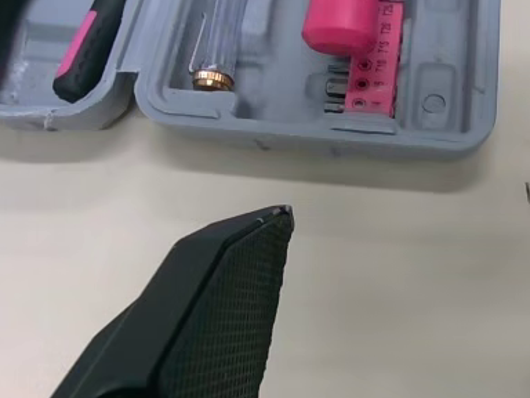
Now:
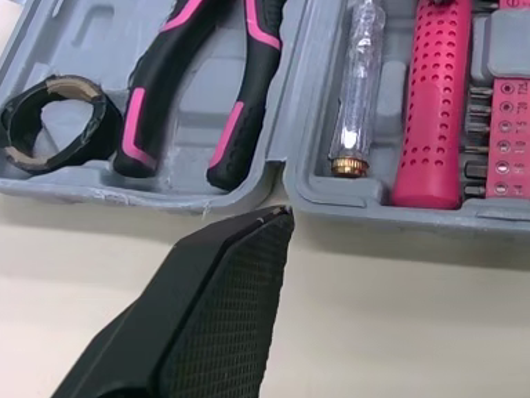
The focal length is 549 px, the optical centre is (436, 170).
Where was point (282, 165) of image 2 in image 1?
[135, 76]
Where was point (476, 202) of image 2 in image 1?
[333, 116]
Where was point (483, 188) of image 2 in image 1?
[342, 104]
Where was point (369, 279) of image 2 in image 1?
[226, 195]
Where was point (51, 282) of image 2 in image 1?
out of view
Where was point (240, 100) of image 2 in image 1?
[94, 9]
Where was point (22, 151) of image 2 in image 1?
out of view
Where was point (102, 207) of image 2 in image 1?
out of view
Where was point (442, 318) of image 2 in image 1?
[299, 232]
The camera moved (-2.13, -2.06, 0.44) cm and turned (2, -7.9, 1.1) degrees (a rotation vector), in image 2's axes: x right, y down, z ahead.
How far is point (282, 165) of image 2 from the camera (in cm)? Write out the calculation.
Same point in image 1: (135, 76)
Lens distortion: small
Corrected for the turn = (135, 76) rotated by (-2, 7.9, -1.1) degrees = (227, 106)
Parallax in y = 106 − 165 = -59 px
Pixels from centre = 106 − 170 = -64 px
Depth = (focal length × move down − pixels from centre × move ahead) ÷ parallax = (549 × (-2.06) − (-64) × 0.44) ÷ (-59) = (-1130.94 − (-28.16)) ÷ (-59) = -1102.78 ÷ (-59) = 18.7 cm
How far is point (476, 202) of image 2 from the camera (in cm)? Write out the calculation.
Same point in image 1: (333, 116)
Lens distortion: small
Corrected for the turn = (333, 116) rotated by (-2, 7.9, -1.1) degrees = (409, 137)
Parallax in x = 409 − 476 = -67 px
Pixels from centre = 409 − 436 = -27 px
Depth = (focal length × move right − pixels from centre × move ahead) ÷ parallax = (549 × (-2.13) − (-27) × 0.44) ÷ (-67) = (-1169.37 − (-11.88)) ÷ (-67) = -1157.49 ÷ (-67) = 17.3 cm
